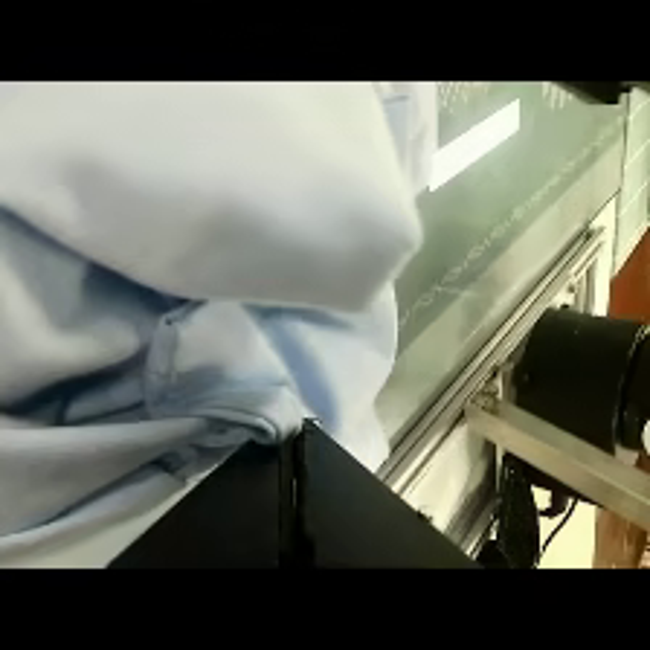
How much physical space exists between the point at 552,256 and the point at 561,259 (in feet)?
0.073

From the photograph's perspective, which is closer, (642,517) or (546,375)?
(642,517)

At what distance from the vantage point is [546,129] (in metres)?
0.504

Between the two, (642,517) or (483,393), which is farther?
(483,393)

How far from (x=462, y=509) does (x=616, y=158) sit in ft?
1.250

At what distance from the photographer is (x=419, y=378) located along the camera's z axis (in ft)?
1.376

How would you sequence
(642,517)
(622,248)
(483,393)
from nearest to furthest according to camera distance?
(642,517)
(483,393)
(622,248)

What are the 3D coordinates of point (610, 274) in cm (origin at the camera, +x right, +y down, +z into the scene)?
(32.0, -6.5, 72.5)

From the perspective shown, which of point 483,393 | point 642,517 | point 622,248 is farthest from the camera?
point 622,248

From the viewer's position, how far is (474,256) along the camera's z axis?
17.74 inches

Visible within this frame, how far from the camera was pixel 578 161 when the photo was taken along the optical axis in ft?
1.886

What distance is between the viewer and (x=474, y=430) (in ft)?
1.600

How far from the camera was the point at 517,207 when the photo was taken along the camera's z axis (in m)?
0.491

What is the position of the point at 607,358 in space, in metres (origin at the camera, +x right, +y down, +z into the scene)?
(0.214, 0.016, 0.489)

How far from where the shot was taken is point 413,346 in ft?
1.329

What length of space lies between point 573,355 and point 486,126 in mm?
184

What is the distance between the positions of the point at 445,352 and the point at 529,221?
0.141 metres

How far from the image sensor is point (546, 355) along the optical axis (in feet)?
1.696

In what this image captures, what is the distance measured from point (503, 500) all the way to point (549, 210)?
0.758 ft

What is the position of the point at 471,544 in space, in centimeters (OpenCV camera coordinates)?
(13.0, 16.0, 53.6)

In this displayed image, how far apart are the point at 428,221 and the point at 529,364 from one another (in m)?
0.189

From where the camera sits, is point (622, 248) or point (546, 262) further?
point (622, 248)

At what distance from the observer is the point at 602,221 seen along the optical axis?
0.665 metres
